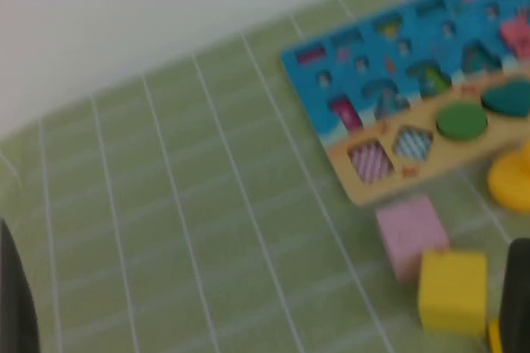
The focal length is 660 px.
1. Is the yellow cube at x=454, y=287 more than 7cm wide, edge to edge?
no
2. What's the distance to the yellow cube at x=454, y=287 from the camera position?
360mm
